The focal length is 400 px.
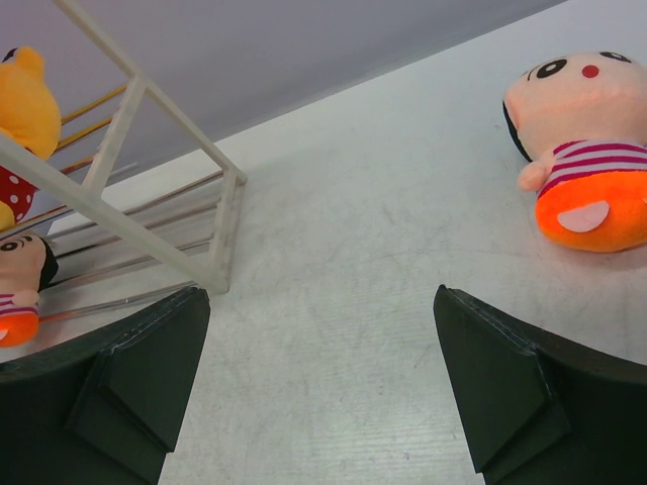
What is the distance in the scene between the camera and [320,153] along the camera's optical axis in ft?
1.740

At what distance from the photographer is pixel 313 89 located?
2.031 feet

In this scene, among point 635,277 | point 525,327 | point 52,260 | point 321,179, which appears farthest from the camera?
point 52,260

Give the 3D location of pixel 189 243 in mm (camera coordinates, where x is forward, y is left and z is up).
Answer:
(558, 185, -3)

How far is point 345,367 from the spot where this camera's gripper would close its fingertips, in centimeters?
23.2

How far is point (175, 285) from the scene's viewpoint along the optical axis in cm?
51.3

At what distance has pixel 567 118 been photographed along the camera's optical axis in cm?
29.4

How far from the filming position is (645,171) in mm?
266

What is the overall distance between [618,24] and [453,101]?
17.7 centimetres

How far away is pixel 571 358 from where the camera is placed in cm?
7.8

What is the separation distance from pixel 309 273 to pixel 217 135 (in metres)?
0.374

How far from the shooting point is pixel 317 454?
33.0 cm

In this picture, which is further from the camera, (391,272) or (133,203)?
(133,203)

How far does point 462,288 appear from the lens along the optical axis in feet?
1.139

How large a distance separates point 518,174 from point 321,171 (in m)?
0.231

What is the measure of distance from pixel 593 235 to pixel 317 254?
0.258 metres

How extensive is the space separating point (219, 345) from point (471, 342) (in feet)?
1.220

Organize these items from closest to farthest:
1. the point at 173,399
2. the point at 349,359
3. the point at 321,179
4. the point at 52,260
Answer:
1. the point at 173,399
2. the point at 349,359
3. the point at 321,179
4. the point at 52,260

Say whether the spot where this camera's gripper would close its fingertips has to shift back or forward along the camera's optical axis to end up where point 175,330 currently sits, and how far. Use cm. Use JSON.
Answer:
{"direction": "back", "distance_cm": 2.7}

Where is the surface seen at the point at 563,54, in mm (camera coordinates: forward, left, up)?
(430, -265, 205)

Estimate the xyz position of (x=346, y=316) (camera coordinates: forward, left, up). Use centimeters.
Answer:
(38.5, -2.4, -7.3)

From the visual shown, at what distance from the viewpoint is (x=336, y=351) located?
14.64 inches

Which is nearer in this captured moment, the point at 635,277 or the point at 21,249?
the point at 635,277

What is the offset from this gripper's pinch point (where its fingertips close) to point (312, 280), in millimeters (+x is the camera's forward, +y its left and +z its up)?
(278, 6, -23)

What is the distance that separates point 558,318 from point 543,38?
33.9 cm

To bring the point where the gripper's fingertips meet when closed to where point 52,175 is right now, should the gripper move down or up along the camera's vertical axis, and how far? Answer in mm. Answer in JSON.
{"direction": "up", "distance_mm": 71}

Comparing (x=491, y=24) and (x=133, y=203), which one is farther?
(x=133, y=203)
